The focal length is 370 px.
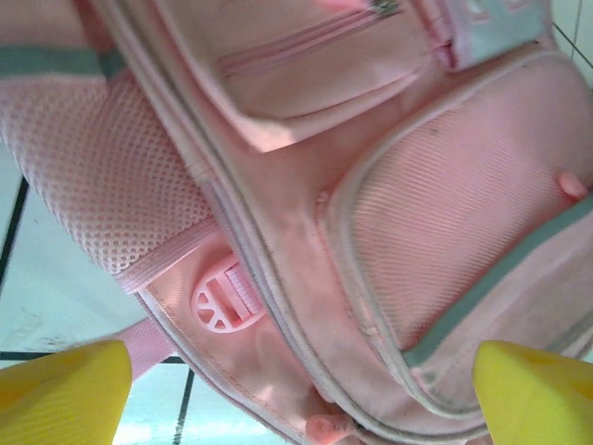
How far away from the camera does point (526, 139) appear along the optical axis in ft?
0.716

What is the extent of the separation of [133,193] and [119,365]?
7.5cm

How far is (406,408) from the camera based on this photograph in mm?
183

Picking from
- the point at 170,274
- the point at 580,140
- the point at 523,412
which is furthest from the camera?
the point at 580,140

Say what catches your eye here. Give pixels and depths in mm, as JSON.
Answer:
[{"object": "pink strap buckle", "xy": [220, 300], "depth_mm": 170}]

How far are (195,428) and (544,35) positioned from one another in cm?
33.7

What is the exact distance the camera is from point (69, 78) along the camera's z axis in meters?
0.130

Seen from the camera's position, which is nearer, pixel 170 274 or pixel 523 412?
pixel 523 412

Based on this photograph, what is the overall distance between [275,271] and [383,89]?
0.315 ft

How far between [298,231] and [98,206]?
0.262ft

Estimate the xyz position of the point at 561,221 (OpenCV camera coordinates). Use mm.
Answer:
(159, -2, 216)

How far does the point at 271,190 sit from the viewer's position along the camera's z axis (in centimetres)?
15.6

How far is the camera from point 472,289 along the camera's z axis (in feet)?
0.614

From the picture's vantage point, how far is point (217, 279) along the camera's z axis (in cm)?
16.8

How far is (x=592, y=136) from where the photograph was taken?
9.95 inches

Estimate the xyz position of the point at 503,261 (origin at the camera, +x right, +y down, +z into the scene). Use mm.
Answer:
(114, 20, 198)

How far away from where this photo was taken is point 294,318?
0.163 meters

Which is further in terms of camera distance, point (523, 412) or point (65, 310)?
point (65, 310)
